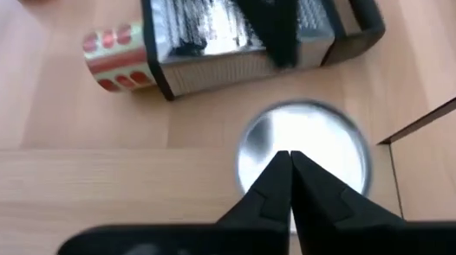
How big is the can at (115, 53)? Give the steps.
Physical size ≈ 5.8 cm
Endpoints: (110, 28), (124, 91)
Size in the image = √((124 − 110)² + (91 − 28)²) = 65 px
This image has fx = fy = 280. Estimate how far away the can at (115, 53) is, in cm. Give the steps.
Distance = focal length × physical size ÷ size in the image = 280 × 5.8 ÷ 65 = 25.0 cm
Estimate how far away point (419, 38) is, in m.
0.34
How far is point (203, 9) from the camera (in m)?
0.26
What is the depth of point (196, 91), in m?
0.29
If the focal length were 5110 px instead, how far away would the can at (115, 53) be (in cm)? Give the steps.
Distance = focal length × physical size ÷ size in the image = 5110 × 5.8 ÷ 65 = 456.0 cm
